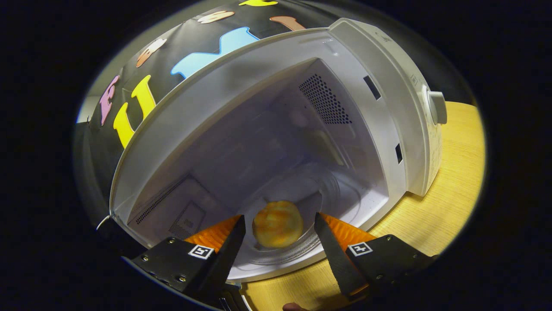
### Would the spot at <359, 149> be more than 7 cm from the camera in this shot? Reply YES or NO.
YES

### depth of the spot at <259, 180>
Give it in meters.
It's about 0.320 m away.

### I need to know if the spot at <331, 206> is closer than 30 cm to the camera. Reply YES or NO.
YES

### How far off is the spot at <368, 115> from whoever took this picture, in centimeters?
Around 8.6 cm.

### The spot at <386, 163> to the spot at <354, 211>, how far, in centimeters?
I get 7.6 cm.

